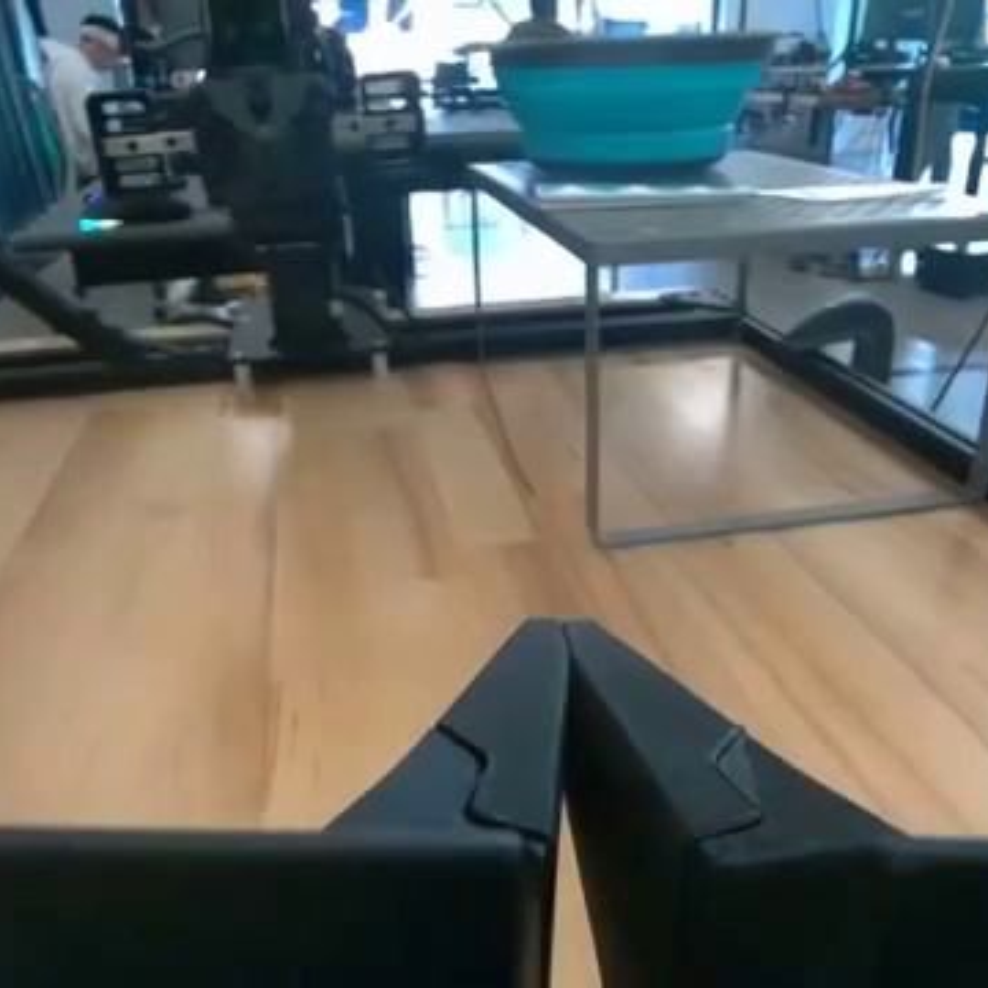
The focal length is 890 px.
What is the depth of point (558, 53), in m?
0.498
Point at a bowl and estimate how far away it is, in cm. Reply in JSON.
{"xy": [621, 100], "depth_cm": 50.9}
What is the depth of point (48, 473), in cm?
55.3
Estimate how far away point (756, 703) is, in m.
0.344
